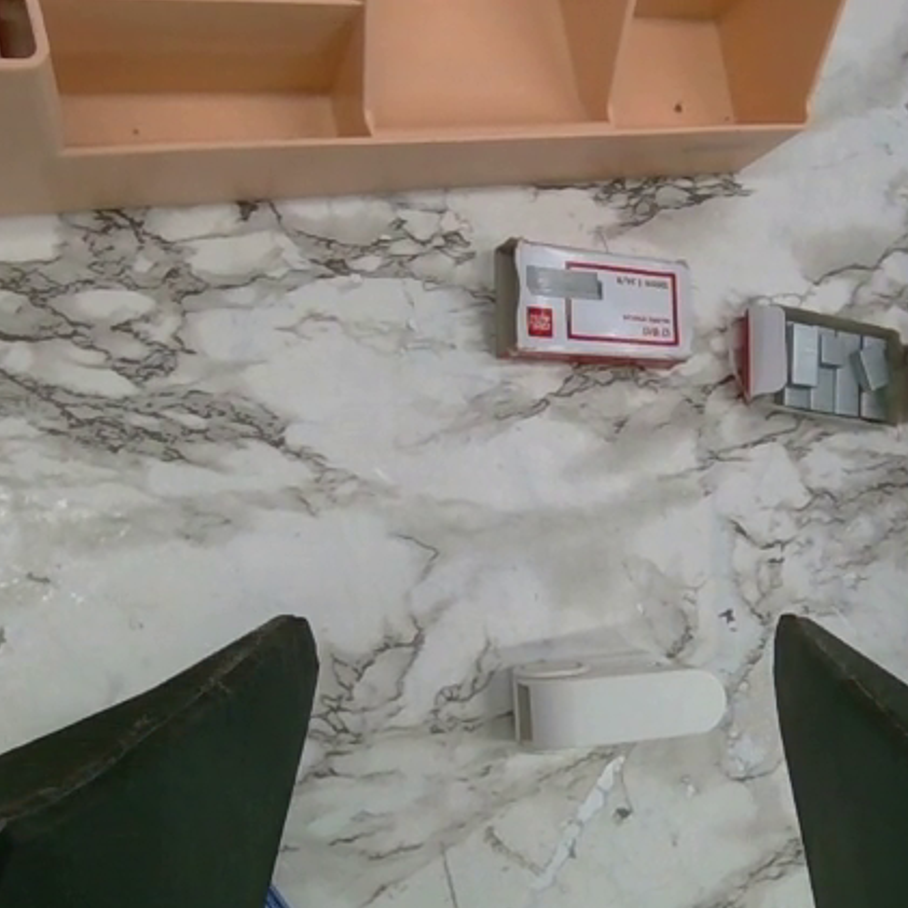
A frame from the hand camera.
How far back from the lens is the box at (x=594, y=307)? In inches, please. Answer: 12.7
is the box at (x=594, y=307) over 3 inches wide Answer: no
I'd like the real length of the box at (x=594, y=307), please. In inches, please. Answer: 2.8
